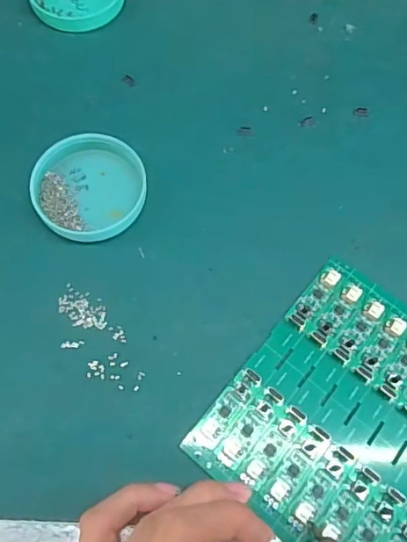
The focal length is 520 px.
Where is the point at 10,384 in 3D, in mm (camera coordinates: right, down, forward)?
(-100, 59, 266)

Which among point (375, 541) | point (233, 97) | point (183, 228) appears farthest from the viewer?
point (233, 97)

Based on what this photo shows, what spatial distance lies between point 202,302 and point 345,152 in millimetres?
134

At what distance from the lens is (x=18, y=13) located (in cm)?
35.0

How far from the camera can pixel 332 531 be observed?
0.785 ft

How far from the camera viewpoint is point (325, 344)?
278mm

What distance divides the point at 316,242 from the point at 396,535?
152mm

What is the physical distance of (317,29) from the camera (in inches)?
14.14

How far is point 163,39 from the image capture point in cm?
35.0

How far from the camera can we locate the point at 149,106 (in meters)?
0.331

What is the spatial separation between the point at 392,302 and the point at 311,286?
0.045 meters

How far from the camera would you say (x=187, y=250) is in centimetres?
29.7

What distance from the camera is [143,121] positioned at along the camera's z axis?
32.5 cm

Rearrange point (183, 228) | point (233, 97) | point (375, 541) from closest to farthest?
point (375, 541) → point (183, 228) → point (233, 97)

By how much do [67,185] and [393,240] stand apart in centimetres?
19.6

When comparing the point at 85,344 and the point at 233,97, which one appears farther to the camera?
the point at 233,97

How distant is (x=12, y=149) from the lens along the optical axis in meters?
0.313

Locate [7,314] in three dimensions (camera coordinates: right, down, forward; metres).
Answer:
(-0.107, 0.023, 0.278)

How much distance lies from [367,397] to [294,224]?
0.339 feet

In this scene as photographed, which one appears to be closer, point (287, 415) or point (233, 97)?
point (287, 415)

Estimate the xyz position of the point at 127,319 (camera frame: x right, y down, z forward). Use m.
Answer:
(-0.041, 0.026, 0.280)

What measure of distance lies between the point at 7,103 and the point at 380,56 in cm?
25.3
